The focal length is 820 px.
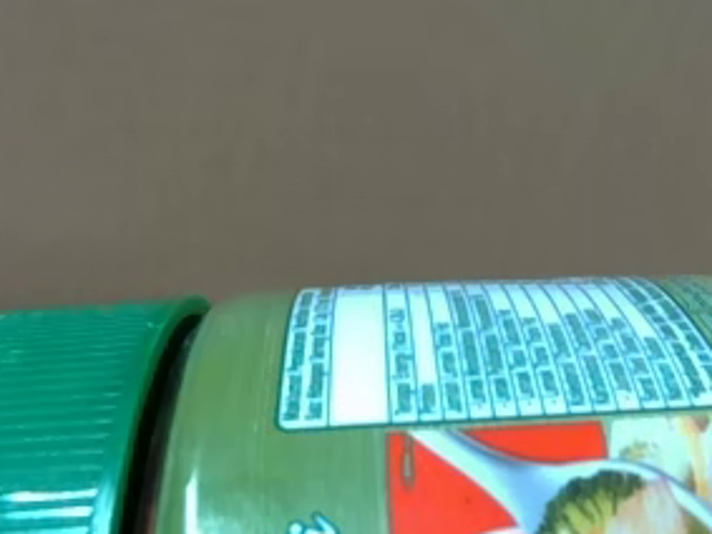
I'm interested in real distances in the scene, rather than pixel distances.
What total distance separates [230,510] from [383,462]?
12 mm

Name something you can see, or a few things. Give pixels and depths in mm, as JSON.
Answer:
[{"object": "jar", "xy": [451, 484], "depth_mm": 64}]

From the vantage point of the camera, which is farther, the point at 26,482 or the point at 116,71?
the point at 116,71

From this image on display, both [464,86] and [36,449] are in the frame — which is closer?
[36,449]

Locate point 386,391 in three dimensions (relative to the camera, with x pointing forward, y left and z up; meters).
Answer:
(0.071, -0.003, -0.011)

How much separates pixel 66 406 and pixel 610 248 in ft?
0.718

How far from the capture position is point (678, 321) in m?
0.076

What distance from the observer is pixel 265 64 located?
232 millimetres

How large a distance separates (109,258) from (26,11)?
86 millimetres

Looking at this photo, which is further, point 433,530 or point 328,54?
point 328,54

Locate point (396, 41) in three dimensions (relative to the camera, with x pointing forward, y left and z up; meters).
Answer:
(0.223, -0.012, 0.062)

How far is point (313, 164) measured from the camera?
9.93 inches

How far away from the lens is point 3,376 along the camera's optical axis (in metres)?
0.076

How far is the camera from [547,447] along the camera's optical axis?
65mm

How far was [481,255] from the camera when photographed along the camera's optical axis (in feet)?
0.882

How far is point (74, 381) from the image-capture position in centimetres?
7.5

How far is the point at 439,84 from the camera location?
0.231 m

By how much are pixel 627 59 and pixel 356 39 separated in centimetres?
7.6
